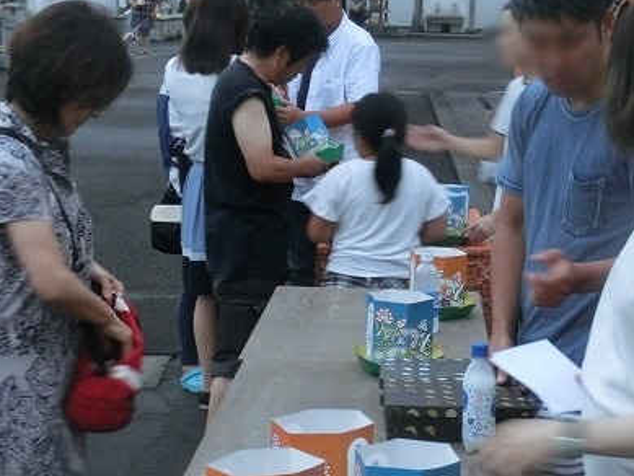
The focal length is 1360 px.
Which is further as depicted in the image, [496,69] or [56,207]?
[496,69]

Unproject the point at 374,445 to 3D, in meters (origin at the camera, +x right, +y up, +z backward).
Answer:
(0.10, -0.36, -2.37)

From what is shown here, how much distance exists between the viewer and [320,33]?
471cm

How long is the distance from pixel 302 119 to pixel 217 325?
0.89 metres

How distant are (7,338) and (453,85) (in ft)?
64.0

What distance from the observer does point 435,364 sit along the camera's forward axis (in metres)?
3.26

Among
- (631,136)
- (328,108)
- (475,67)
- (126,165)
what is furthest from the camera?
(475,67)

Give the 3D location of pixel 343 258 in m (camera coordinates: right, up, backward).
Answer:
(0.09, -0.07, -4.76)

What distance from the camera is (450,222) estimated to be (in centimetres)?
518

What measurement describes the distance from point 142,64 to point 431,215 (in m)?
23.4

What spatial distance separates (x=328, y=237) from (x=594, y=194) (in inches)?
78.8

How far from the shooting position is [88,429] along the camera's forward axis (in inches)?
119

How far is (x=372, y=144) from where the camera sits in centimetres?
473

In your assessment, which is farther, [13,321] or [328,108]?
[328,108]

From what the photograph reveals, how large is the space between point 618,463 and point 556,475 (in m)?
0.70

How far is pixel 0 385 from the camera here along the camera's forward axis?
9.77 feet

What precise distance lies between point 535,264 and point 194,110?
2.67m

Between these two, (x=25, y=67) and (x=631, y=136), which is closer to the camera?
(x=631, y=136)

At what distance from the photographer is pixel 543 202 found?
3.00m

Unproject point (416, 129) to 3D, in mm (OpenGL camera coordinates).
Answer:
(320, 349, -4387)

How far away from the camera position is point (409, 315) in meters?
3.51

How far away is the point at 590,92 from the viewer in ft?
9.34

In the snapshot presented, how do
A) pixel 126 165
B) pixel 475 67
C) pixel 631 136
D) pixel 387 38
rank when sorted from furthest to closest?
1. pixel 387 38
2. pixel 475 67
3. pixel 126 165
4. pixel 631 136
